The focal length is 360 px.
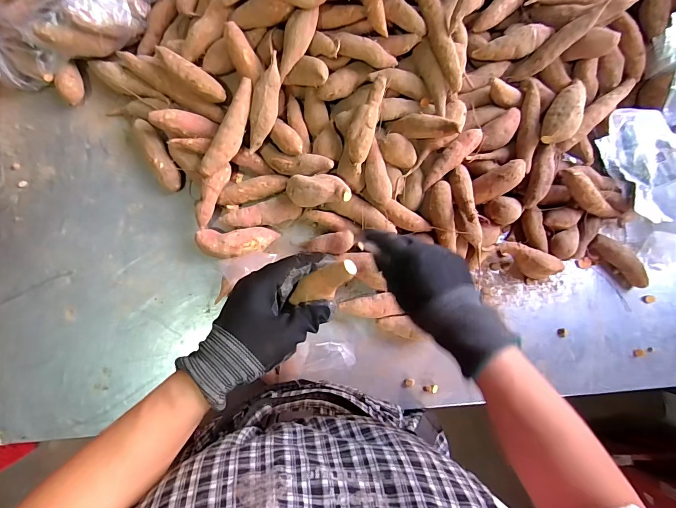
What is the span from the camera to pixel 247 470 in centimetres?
26.4

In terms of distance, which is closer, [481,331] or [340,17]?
[481,331]

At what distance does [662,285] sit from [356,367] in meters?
0.519

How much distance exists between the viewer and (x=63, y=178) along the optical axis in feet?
1.778

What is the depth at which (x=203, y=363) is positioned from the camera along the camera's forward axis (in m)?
0.277

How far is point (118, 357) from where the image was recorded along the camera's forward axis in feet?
1.709

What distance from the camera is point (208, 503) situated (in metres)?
0.238

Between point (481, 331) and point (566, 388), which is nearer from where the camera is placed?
point (481, 331)

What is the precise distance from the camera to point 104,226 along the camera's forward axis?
53.6cm

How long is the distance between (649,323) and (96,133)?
93.8 cm

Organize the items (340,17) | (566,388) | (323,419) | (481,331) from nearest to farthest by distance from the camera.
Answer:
(481,331)
(323,419)
(340,17)
(566,388)

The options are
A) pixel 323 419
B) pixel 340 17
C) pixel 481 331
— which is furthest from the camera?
pixel 340 17

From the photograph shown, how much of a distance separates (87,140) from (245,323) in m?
0.469

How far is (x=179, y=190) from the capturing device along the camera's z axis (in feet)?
1.809

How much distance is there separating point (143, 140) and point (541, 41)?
615 millimetres

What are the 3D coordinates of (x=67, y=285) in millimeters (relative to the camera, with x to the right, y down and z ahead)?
(-394, 45, 523)

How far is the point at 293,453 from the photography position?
0.922 ft

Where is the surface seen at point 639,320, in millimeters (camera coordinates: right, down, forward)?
(494, 108, 587)

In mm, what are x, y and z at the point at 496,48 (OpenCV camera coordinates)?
(241, -313, 546)

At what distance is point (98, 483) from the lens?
0.257 m

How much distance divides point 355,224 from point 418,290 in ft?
0.745

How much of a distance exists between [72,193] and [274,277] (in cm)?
43.7

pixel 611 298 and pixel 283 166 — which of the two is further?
pixel 611 298
